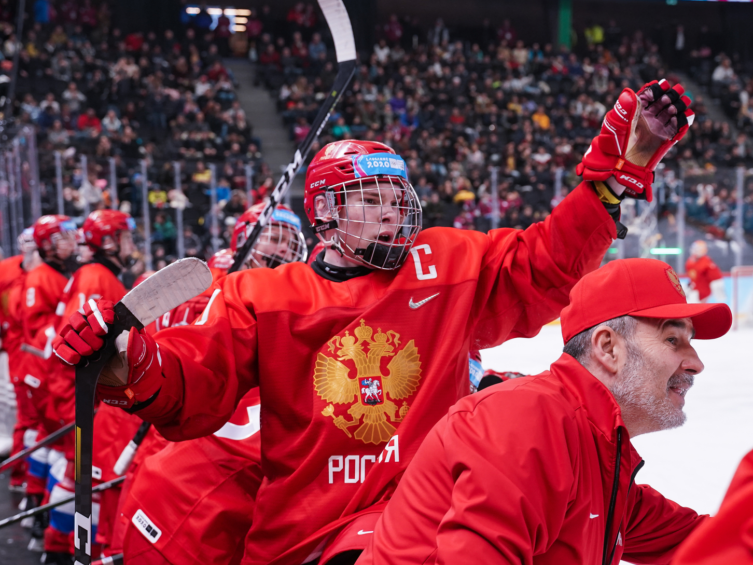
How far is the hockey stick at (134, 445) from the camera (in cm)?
341.0
